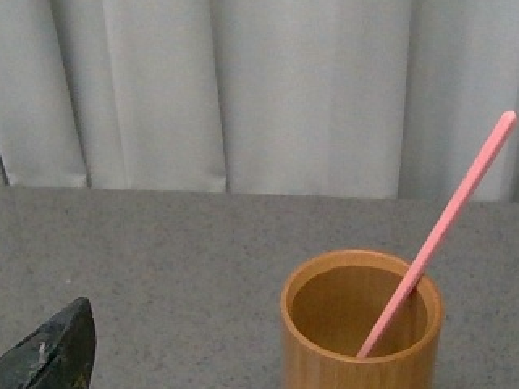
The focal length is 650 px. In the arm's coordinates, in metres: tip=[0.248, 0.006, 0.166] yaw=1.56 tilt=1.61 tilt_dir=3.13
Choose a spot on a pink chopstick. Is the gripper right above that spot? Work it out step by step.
Pink chopstick: pixel (506, 123)
Going straight down, the gripper lands: below the picture
Error right in the picture ~ 0.095 m
Error up in the picture ~ 0.209 m
Picture right, in the arm's axes = (cos(yaw), sin(yaw)) = (cos(1.56), sin(1.56)) = (0.011, 1.000)
Picture up, in the arm's axes = (-sin(yaw), cos(yaw)) = (-1.000, 0.011)
Move = error right * picture right + error up * picture up = 0.095 * (0.011, 1.000) + 0.209 * (-1.000, 0.011) = (-0.208, 0.097) m
Target = tip + move = (0.248, 0.006) + (-0.208, 0.097) = (0.040, 0.103) m
Distance to move = sqrt((-0.208)**2 + 0.097**2) = 0.230 m
Lined up (within 0.02 m)? 0.230 >= 0.02, so no
